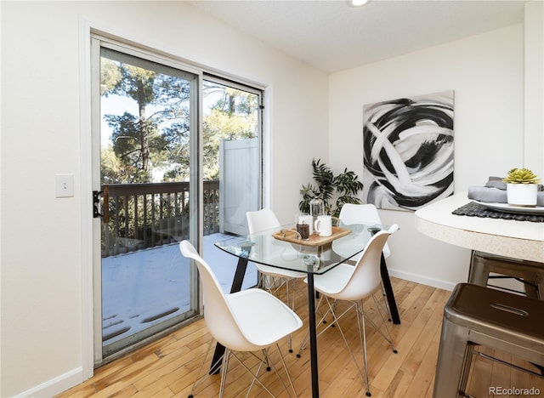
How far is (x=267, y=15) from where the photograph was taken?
2410 mm

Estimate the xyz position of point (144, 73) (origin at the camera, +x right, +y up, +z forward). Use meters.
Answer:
(-0.94, 0.92, 2.07)

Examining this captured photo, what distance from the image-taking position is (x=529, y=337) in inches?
32.8

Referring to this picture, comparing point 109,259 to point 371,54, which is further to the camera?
point 371,54

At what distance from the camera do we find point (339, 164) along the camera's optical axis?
3.78 metres

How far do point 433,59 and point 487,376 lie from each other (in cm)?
290

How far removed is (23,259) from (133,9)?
1.69 meters

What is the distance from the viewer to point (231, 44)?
258 cm

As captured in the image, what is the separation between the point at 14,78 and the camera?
4.76 ft

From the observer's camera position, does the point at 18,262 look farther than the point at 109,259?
No

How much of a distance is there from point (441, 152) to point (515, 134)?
0.60 metres

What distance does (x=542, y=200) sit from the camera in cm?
106

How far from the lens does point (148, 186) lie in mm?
2150

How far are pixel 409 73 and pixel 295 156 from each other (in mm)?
1563

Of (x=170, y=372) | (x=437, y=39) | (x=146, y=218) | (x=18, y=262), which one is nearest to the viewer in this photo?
(x=18, y=262)

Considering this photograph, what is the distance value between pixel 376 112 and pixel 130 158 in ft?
9.04

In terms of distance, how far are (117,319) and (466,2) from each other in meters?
3.59

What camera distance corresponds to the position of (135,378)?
1.74 m

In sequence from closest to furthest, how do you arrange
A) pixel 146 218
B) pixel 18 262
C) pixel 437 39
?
pixel 18 262
pixel 146 218
pixel 437 39

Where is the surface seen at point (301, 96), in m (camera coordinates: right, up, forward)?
(0.35, 1.23, 3.39)

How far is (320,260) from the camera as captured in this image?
1.59 metres

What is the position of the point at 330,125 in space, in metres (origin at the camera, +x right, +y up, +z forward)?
(0.79, 1.00, 3.85)

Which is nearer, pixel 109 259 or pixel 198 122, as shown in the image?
pixel 109 259
